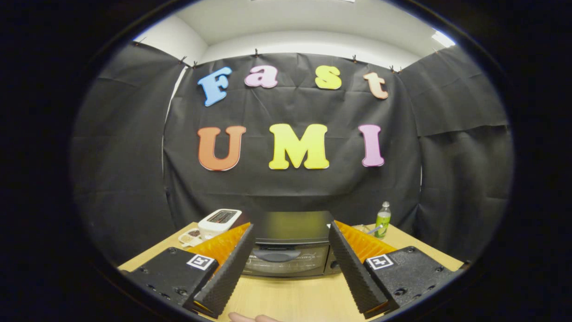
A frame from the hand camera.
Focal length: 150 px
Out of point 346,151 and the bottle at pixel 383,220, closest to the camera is the bottle at pixel 383,220.
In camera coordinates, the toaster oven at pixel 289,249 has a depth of 0.293 meters.
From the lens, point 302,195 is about 0.857 meters away.
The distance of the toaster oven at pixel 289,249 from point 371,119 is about 1.085 meters.
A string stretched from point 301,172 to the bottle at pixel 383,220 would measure 0.546 meters.
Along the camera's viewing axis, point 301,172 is 0.900 meters out.
